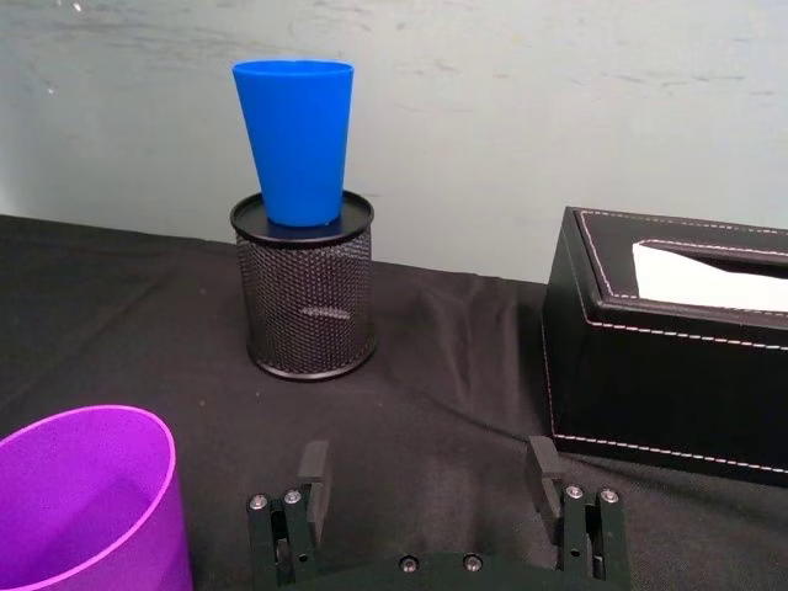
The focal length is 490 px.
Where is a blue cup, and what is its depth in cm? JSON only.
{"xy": [293, 99], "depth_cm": 23.1}
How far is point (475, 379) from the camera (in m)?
0.31
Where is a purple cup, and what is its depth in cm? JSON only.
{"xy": [91, 514], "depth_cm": 18.5}
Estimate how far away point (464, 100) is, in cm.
64.0
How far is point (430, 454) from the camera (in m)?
0.26
